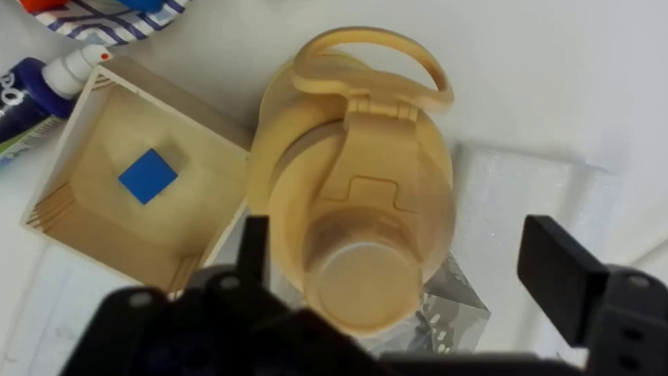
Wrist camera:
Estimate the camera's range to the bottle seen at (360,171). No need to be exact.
19 cm
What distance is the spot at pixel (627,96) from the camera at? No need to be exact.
42 cm
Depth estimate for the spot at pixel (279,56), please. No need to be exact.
38 cm
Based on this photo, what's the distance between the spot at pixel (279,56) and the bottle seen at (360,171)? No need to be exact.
22 cm
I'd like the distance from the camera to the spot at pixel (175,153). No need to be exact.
39 cm
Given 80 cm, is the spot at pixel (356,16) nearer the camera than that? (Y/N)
Y
